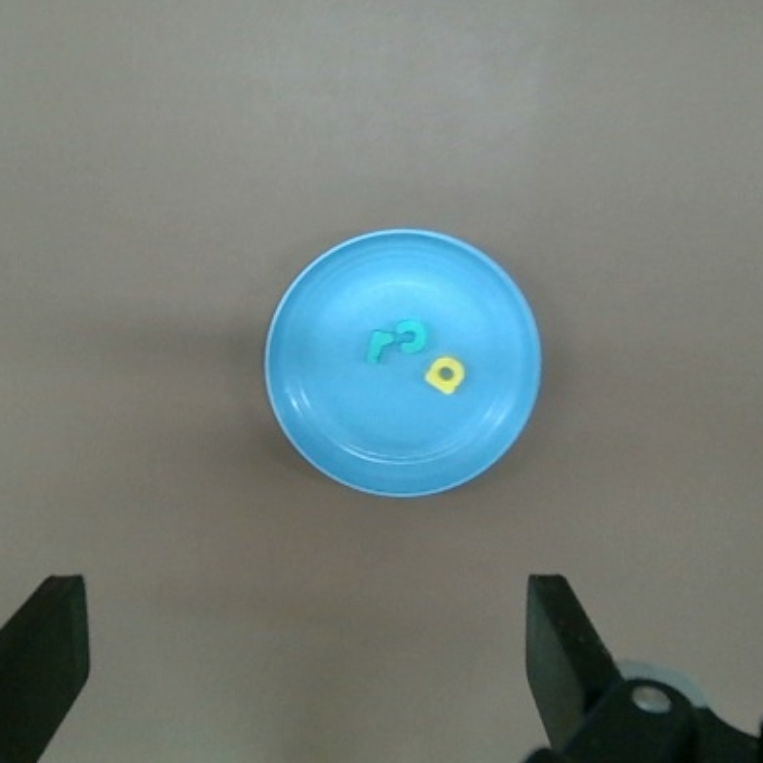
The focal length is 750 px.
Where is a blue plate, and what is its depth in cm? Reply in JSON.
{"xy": [403, 338], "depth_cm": 55.3}
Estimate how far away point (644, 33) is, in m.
0.524
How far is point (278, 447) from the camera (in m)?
0.576
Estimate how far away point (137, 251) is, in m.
0.555
